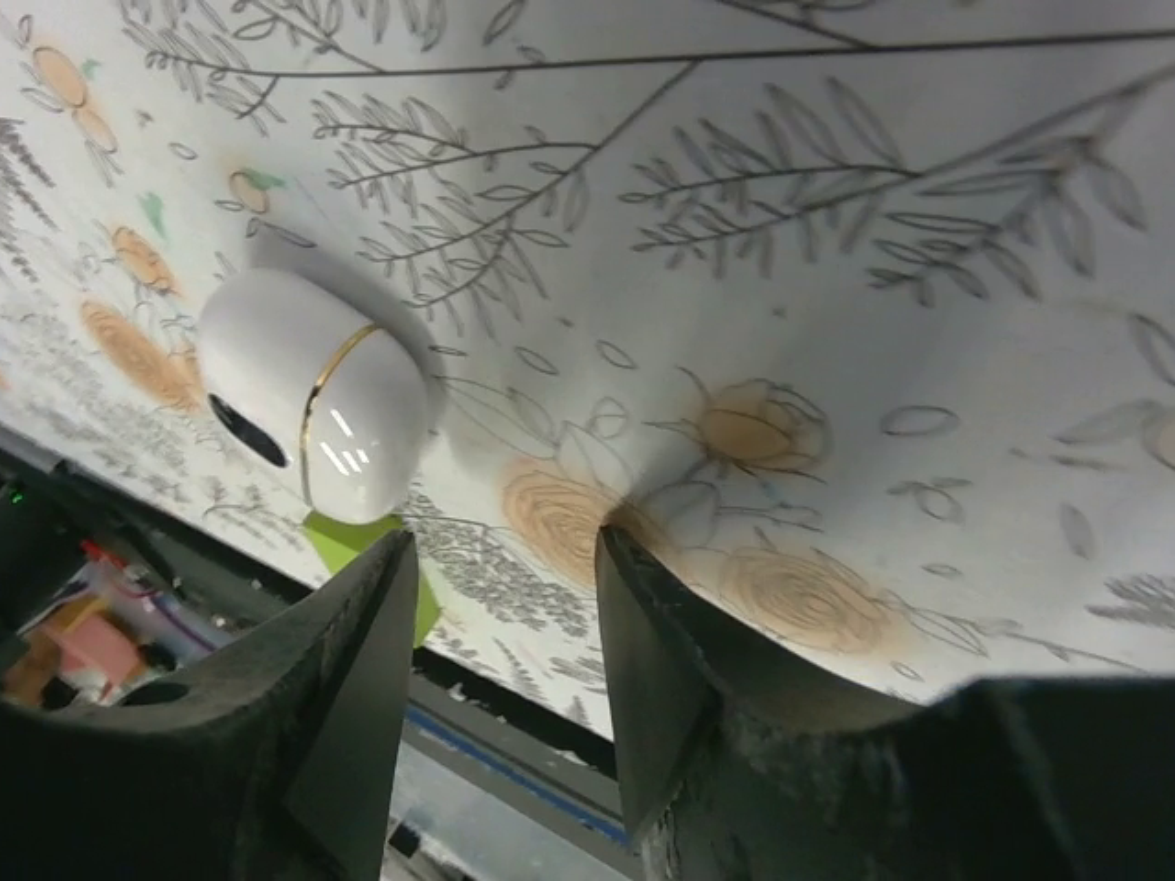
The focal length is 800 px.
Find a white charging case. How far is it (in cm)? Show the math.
Position in the image: (314, 386)
Edge pixels: (212, 296), (411, 477)
Span in the image = √((411 - 212)² + (477 - 296)²) = 269 px
Real span ≈ 4.7 cm
Depth = focal length · real span / span in the image = 800 · 4.7 / 269 = 14.0 cm
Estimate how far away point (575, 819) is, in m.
0.32
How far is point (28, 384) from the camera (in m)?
0.32
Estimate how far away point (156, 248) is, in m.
0.17
